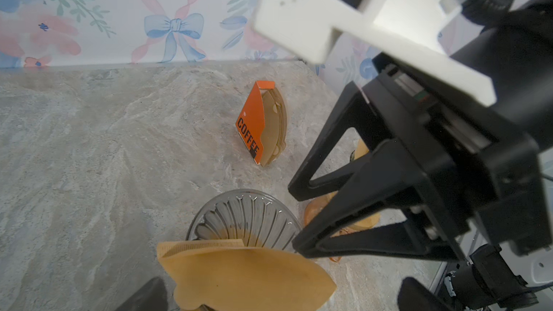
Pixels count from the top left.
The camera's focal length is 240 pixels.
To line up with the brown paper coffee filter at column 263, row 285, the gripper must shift left.
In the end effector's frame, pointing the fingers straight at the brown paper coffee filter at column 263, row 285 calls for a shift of 1.4 cm to the left and 6.3 cm down.
